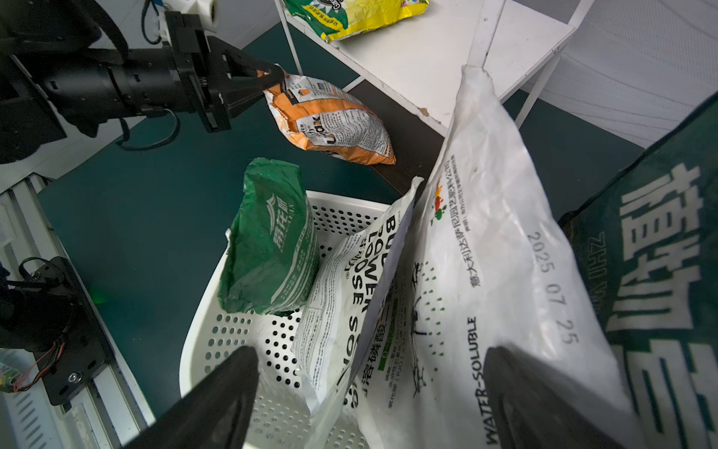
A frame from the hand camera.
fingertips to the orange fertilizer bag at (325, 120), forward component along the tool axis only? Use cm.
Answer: 25.5 cm or so.
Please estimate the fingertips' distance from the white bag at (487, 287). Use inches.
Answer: roughly 2.3 in
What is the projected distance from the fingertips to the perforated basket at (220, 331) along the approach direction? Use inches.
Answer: About 5.5 in.
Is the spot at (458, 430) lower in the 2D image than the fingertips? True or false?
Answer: True.
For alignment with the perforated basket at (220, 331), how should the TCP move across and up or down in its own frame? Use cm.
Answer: Move 16.5 cm left and 14.4 cm down.
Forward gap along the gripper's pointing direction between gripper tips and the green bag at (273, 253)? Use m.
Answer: Roughly 0.115 m ahead of the tips.
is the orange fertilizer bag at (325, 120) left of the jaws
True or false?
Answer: True.
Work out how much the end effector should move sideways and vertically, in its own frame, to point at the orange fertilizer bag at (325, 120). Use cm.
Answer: Go 4.9 cm left and 5.4 cm up.
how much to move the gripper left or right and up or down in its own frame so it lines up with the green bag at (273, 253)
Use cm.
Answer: Shift 7.8 cm left and 2.9 cm down.
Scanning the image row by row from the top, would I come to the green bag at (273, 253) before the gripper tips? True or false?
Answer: True.
